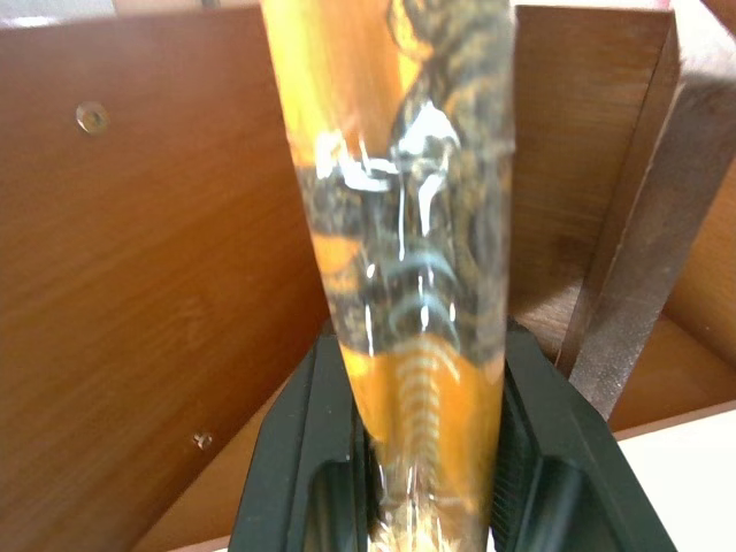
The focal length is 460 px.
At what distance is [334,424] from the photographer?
0.06 m

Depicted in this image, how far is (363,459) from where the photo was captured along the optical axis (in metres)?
0.06

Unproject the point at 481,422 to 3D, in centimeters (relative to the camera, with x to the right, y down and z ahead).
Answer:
(1.5, 2.0, 6.1)

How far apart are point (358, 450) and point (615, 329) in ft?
0.17

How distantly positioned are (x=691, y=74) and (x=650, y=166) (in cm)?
1.2

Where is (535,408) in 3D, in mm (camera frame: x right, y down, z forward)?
(23, 18, 63)

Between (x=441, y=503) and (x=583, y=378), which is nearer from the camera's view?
(x=441, y=503)

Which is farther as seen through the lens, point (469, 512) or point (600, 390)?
point (600, 390)

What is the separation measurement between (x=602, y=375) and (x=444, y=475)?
0.04 metres

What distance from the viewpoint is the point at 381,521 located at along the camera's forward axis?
0.219ft

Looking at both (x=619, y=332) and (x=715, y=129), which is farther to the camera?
(x=619, y=332)

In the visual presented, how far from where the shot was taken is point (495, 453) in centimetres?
6.5

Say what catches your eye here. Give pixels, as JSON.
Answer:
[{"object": "book", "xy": [397, 265]}]

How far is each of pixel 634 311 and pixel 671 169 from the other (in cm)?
2.6

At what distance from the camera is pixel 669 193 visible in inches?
2.55

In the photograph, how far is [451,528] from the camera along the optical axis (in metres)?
0.07

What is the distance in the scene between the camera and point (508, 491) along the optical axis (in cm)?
6.4

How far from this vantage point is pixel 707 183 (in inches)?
2.48
